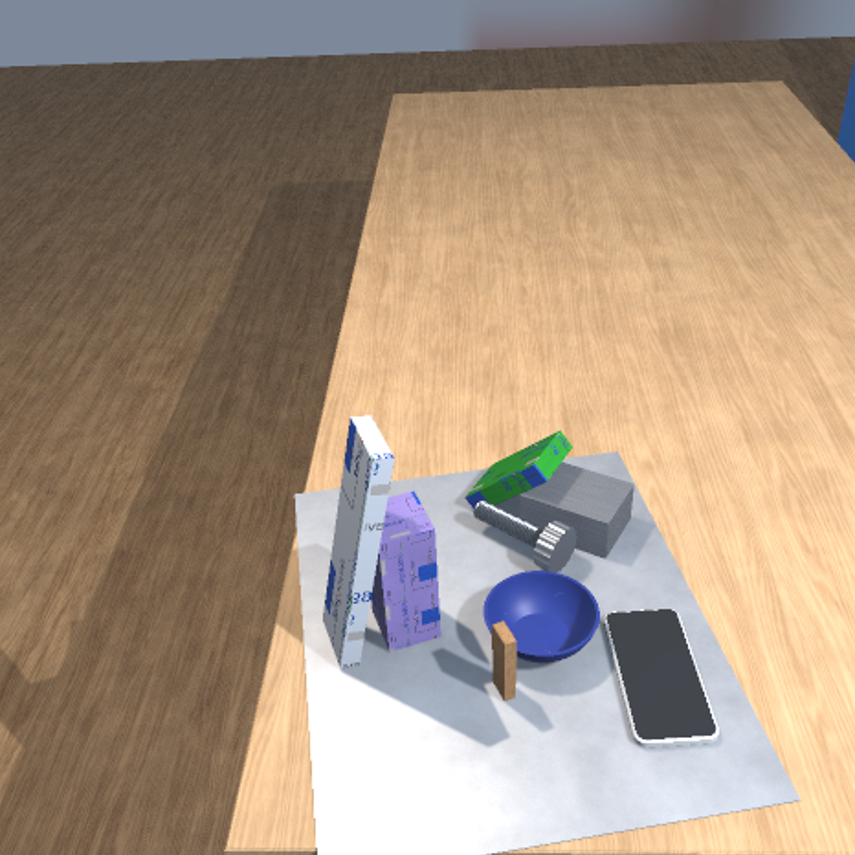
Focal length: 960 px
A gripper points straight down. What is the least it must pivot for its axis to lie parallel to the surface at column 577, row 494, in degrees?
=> 90
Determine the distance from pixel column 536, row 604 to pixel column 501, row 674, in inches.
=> 4.2
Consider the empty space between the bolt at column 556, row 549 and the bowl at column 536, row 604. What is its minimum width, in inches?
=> 0.8
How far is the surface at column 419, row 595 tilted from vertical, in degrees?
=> 0
